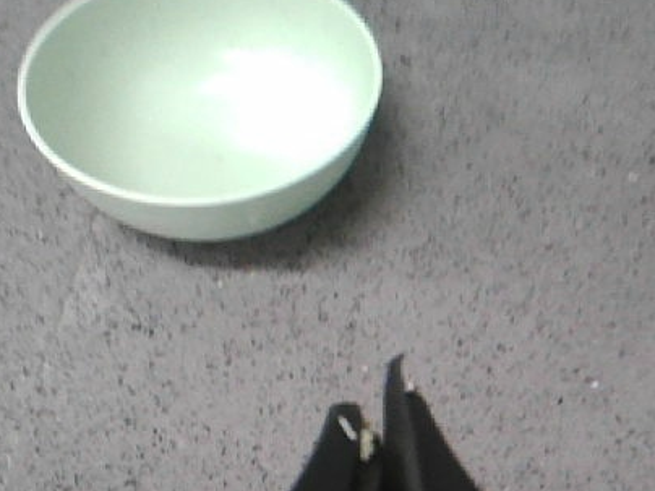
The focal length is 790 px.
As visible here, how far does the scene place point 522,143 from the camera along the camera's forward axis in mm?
344

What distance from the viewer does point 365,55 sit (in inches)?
12.06

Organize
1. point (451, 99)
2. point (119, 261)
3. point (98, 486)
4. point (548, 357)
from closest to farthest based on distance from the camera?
point (98, 486) < point (548, 357) < point (119, 261) < point (451, 99)

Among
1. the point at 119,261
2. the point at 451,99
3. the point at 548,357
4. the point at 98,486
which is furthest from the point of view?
the point at 451,99

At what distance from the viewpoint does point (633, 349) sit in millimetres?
283

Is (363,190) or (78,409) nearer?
(78,409)

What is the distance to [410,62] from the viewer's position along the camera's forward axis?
0.376 metres

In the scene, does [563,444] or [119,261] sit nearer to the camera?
[563,444]

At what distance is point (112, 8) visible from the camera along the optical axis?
33.3 centimetres

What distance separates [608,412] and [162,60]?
0.763ft

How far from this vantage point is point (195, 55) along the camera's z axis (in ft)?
1.172

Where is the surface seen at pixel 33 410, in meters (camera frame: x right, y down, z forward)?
(-0.099, 0.056, 0.278)

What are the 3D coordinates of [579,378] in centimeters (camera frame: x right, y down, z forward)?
(8.9, 4.7, 27.7)

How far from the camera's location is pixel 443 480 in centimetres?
8.8

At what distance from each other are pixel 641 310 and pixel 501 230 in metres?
0.061

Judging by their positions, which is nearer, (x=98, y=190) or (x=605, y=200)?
(x=98, y=190)

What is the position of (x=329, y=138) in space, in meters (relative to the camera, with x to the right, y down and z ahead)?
(0.001, -0.046, 0.340)

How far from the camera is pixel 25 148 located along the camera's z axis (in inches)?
13.81

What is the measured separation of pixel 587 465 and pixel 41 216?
0.228 m

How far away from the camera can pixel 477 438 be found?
0.266 metres

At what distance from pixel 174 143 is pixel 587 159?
178mm

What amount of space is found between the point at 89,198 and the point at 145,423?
0.079 m

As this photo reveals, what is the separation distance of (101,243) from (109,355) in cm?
5.1
